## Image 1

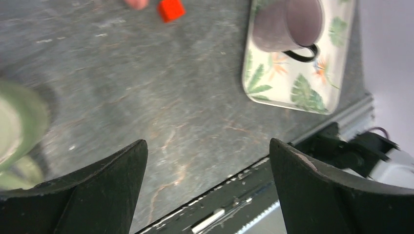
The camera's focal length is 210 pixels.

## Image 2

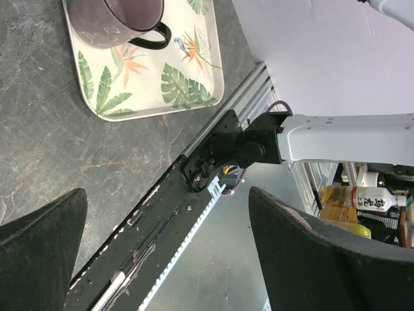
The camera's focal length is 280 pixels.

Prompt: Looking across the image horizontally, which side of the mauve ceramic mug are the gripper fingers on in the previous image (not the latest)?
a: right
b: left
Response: b

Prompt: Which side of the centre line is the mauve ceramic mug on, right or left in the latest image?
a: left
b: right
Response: a

